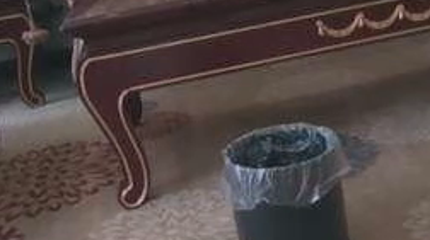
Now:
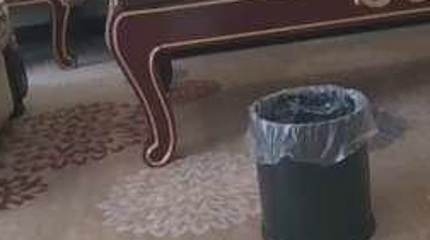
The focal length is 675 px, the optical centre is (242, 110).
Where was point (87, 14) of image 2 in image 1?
[51, 47]
